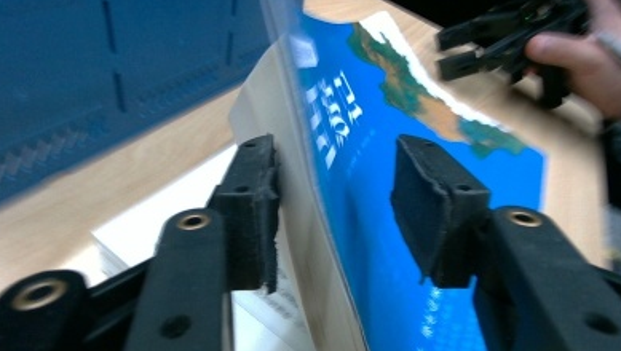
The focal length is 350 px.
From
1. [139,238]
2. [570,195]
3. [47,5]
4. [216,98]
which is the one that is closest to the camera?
[47,5]

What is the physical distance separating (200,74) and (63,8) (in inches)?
3.72

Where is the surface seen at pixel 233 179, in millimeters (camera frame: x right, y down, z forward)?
(-19, 1, 84)

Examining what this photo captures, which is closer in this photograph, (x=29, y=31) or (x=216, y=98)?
(x=29, y=31)

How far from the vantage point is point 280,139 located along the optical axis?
0.344ft

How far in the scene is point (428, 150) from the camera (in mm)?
99

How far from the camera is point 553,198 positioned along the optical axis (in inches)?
11.19

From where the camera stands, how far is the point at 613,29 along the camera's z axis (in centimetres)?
29.6

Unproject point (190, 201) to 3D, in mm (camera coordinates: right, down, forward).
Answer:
(-62, 14, 181)

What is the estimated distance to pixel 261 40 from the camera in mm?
256

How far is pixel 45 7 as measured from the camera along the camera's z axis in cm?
13.0

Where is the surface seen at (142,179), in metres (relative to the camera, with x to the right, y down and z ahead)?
(-0.093, 0.002, 0.192)

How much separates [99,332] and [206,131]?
0.180 meters

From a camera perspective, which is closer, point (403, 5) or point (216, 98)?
point (216, 98)

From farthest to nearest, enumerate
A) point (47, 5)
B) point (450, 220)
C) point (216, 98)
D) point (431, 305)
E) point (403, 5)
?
point (403, 5), point (216, 98), point (431, 305), point (47, 5), point (450, 220)

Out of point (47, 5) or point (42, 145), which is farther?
point (42, 145)

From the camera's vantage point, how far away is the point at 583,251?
9.86 inches

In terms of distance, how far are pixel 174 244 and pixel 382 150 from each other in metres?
0.212

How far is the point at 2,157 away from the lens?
0.151 m

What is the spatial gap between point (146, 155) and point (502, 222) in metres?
0.190

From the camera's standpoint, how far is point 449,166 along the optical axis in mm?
89

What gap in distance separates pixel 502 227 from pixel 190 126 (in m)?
0.200

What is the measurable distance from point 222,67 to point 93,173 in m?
0.108
